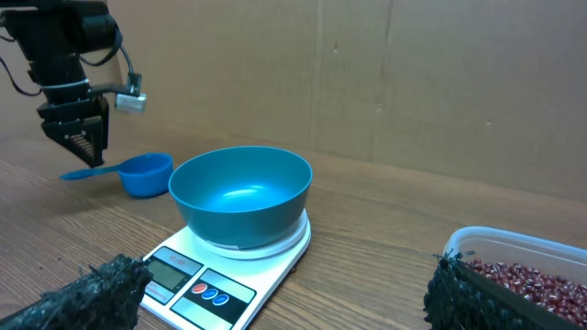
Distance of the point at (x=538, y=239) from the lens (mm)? The camera is 288 mm from the point at (x=538, y=239).
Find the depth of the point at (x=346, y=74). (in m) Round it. 0.61 m, roughly.
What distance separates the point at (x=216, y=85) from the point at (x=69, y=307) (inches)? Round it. Roughly 30 in in a straight line.
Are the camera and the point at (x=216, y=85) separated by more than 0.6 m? Yes.
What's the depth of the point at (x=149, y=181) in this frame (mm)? Maybe 478 mm.
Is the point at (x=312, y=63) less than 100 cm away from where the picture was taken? Yes.
